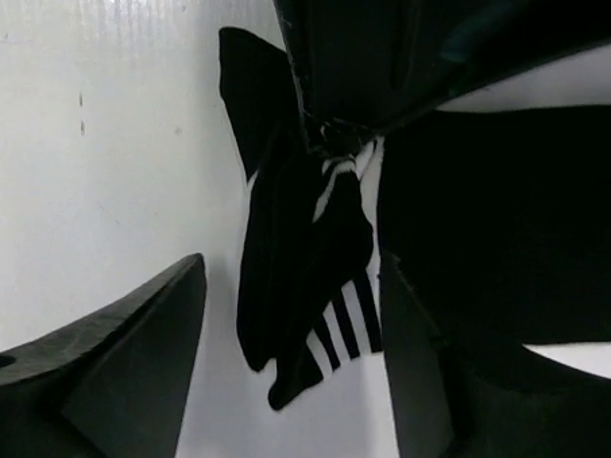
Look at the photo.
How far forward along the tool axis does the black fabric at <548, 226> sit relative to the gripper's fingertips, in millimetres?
19 mm.
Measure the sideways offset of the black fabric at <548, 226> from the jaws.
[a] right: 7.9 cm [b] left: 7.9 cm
a
